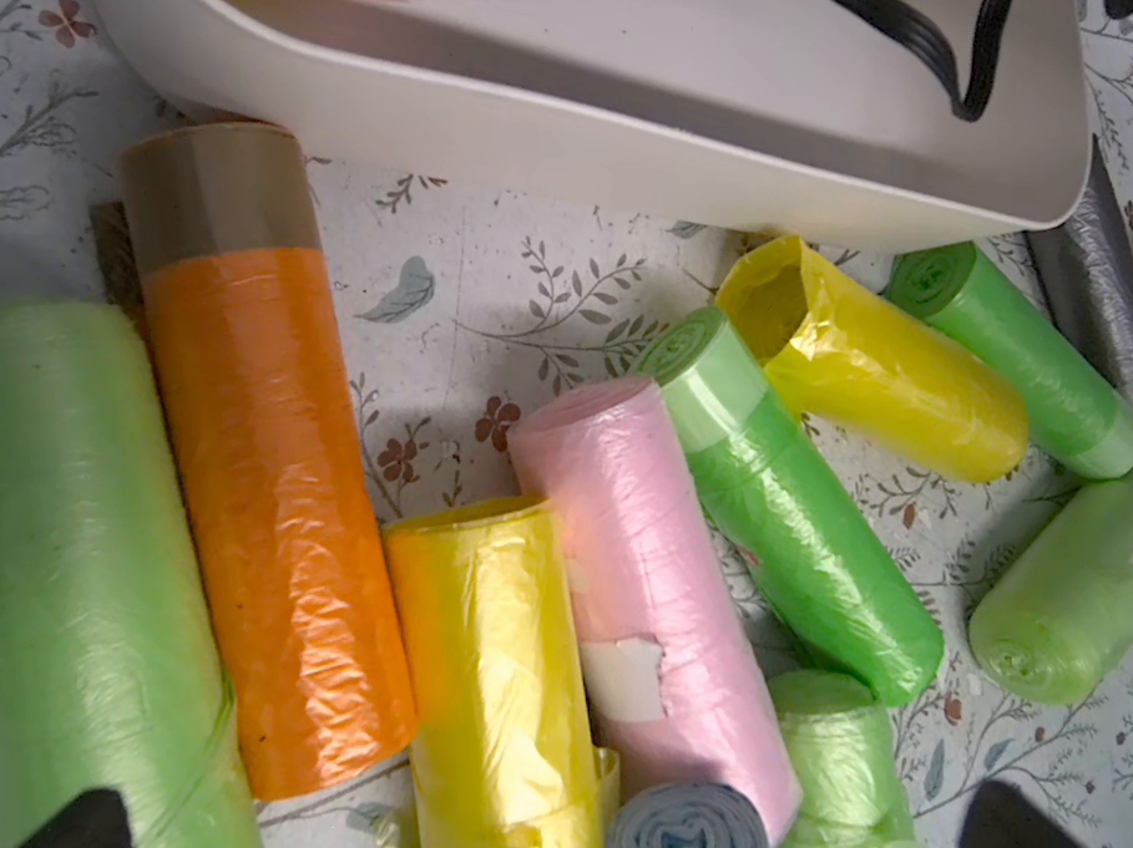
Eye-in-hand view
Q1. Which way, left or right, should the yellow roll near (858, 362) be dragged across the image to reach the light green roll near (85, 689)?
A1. left

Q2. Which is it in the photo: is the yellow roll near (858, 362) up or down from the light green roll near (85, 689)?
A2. up

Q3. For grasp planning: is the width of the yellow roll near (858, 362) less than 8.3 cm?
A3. yes

